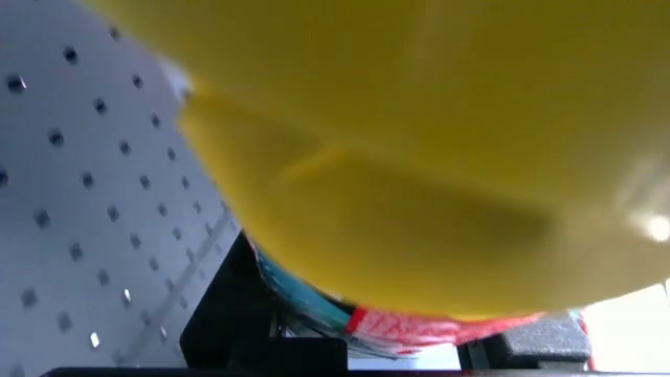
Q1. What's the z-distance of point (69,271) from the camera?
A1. 16.5 centimetres or so.

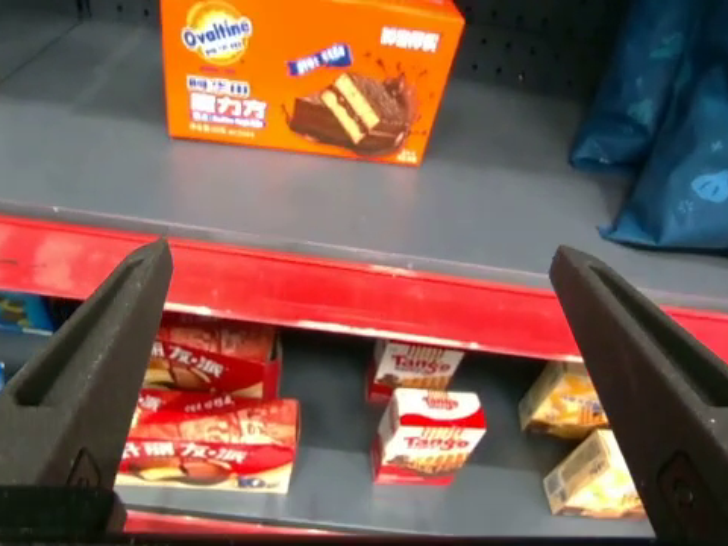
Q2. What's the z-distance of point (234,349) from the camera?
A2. 55.7 centimetres or so.

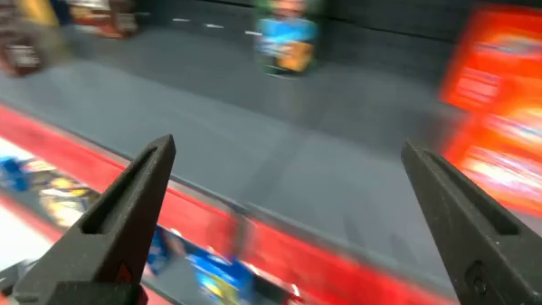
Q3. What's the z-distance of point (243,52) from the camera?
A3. 48.2 centimetres or so.

